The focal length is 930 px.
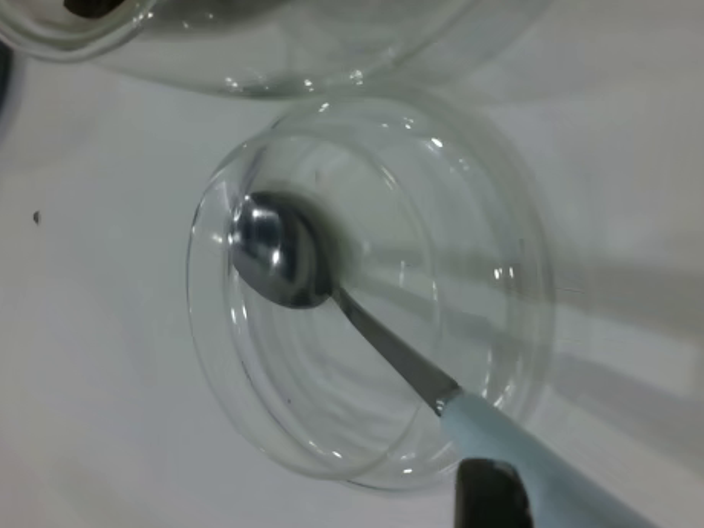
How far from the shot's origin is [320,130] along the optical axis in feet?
0.670

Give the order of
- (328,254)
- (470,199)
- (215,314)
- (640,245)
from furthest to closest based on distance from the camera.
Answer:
(215,314)
(328,254)
(470,199)
(640,245)

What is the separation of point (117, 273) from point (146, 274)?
14 millimetres

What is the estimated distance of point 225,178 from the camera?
0.227 metres

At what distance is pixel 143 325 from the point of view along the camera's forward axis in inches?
10.25

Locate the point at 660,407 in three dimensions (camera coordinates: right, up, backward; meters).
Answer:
(0.053, -0.025, -0.163)

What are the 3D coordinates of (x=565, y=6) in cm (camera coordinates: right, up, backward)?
(3.7, 4.5, -16.3)

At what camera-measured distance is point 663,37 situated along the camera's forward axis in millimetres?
153

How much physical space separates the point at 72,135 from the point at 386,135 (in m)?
0.118

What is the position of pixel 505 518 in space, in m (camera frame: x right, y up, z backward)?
(0.017, -0.029, -0.106)

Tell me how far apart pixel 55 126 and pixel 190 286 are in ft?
0.239

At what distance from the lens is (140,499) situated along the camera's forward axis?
273mm

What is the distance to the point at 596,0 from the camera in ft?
0.524

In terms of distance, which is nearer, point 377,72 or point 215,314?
point 377,72

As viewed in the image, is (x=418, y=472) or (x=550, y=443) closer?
(x=550, y=443)

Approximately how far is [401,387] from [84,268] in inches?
4.73

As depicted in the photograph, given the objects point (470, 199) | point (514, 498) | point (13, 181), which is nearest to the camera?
point (514, 498)

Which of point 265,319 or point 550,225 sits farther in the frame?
point 265,319

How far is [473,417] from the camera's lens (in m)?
0.146

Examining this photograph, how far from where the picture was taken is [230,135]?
0.224 meters

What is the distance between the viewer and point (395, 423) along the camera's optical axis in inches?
7.97

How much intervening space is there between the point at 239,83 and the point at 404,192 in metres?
0.054
